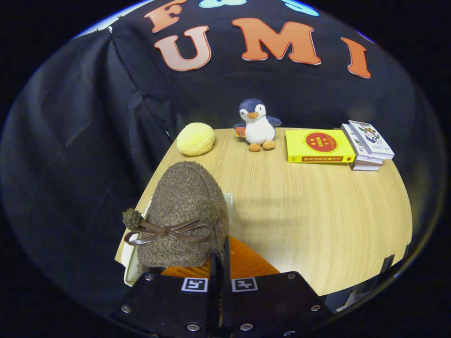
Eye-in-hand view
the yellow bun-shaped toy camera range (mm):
590
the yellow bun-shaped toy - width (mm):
156
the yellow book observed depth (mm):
478
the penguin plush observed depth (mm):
542
